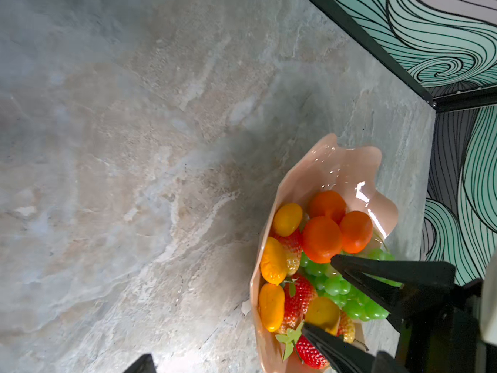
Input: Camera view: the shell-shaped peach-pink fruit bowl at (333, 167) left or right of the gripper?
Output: right
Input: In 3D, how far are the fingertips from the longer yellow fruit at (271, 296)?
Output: 120 millimetres
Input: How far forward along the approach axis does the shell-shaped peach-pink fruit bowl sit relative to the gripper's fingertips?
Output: 203 millimetres
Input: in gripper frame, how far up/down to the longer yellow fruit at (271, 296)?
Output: down: 63 millimetres
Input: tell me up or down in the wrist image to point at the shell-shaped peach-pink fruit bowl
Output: up
